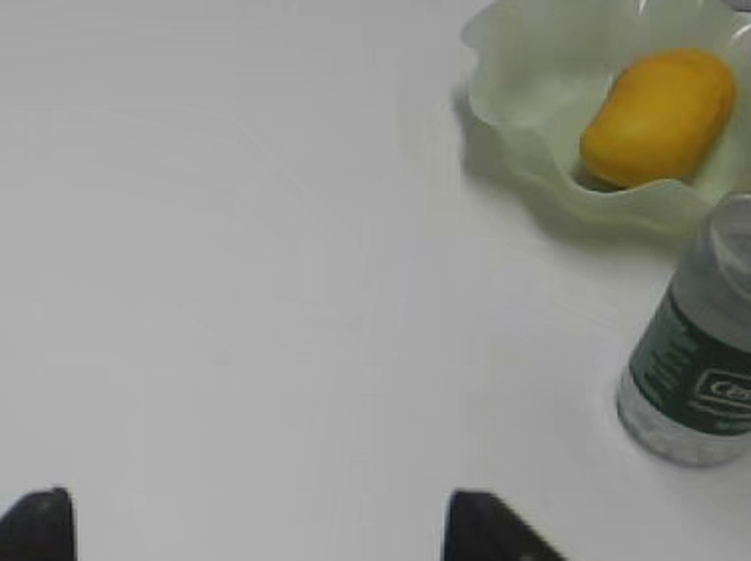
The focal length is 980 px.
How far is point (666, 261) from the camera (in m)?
0.522
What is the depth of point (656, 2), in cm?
61.8
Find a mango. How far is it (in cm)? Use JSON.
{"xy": [666, 110], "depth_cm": 53.2}
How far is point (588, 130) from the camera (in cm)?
54.8
